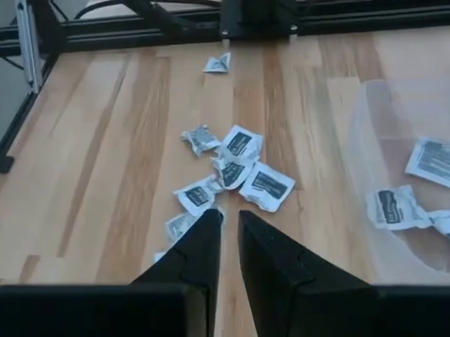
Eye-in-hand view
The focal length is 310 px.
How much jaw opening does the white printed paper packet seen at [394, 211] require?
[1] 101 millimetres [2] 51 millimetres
[2]
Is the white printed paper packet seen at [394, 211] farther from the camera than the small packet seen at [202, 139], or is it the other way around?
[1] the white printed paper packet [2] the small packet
[2]
